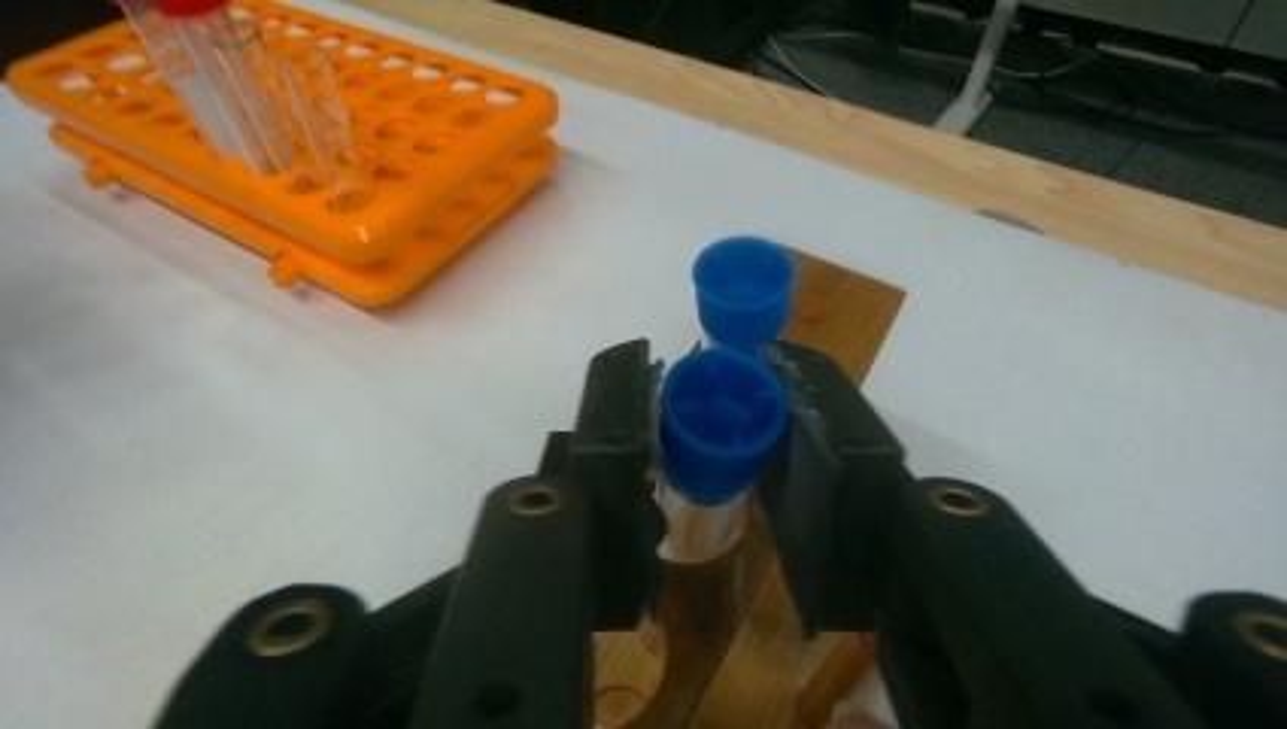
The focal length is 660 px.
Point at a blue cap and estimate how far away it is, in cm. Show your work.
Pixel: (720, 387)
Endpoints: (722, 350), (722, 499)
Size in pixels = 499 - 350 = 149 px
Real size ≈ 2.0 cm
Depth = focal length * real size / size in pixels = 660 * 2.0 / 149 = 8.9 cm
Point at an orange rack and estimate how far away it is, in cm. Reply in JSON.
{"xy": [453, 119], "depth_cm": 28.1}
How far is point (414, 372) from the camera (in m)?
0.25
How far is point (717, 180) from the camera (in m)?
0.33
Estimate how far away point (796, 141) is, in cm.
38.5
